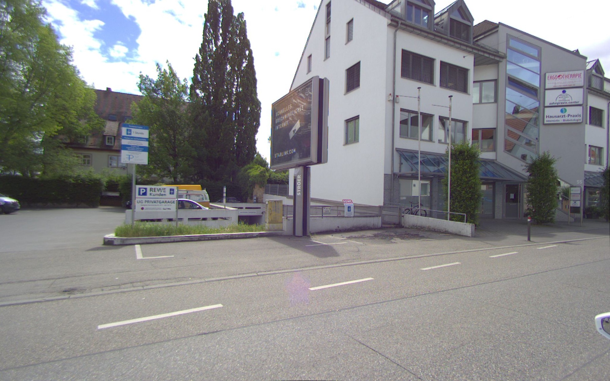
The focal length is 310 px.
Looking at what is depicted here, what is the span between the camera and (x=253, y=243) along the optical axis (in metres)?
9.28

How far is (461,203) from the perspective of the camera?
47.8 ft

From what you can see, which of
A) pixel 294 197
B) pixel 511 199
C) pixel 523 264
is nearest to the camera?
pixel 523 264

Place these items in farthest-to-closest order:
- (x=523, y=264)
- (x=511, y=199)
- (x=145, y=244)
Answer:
(x=511, y=199) → (x=145, y=244) → (x=523, y=264)

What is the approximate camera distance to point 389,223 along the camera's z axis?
14.9 meters

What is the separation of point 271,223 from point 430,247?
18.7ft

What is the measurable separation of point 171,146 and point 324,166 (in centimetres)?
2465

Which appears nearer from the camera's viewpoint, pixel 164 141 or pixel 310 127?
pixel 310 127

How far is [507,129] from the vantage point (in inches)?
972

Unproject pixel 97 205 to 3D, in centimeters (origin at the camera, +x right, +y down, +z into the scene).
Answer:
(-2133, 128, 3174)

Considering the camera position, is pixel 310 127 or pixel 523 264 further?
pixel 310 127

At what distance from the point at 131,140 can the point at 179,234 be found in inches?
129

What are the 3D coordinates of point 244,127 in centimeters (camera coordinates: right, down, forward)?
(-833, -835, 4165)

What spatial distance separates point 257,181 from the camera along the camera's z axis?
3495 centimetres

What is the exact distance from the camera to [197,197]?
20.9 meters

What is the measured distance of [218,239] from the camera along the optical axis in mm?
10013

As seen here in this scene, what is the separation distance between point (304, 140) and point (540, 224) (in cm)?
1321

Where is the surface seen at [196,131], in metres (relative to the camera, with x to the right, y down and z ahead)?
(-13.53, -7.18, 38.23)

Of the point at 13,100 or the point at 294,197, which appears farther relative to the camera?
the point at 13,100

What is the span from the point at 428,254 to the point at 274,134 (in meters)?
7.87

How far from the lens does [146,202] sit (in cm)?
996

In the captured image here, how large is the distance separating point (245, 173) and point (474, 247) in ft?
99.2

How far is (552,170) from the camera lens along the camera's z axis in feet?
65.7
